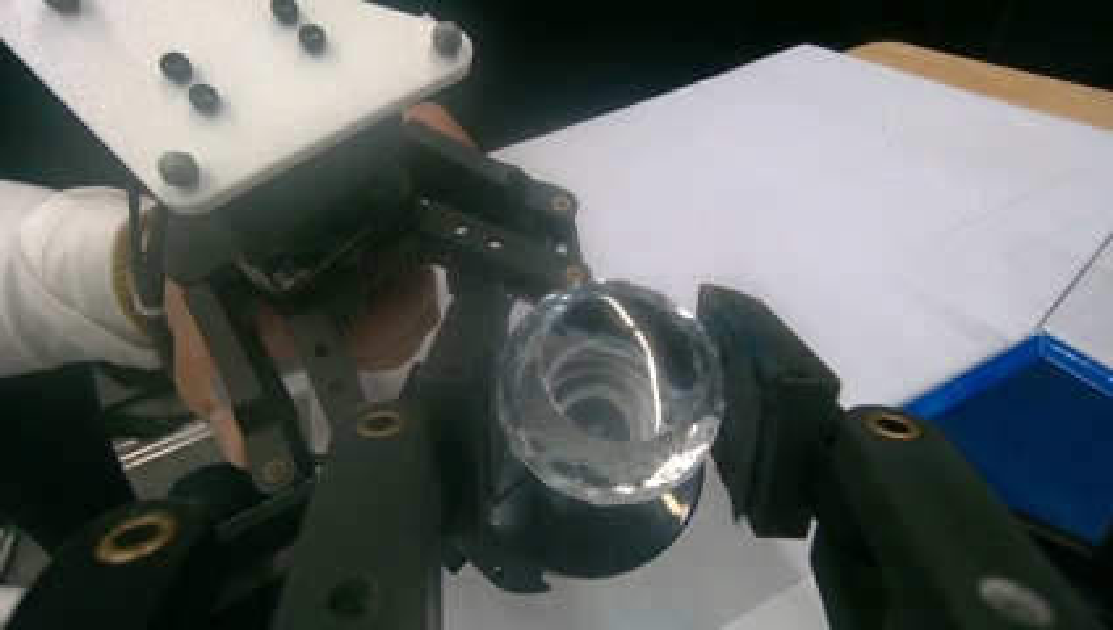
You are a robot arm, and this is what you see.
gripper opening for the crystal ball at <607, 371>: 0.032 m
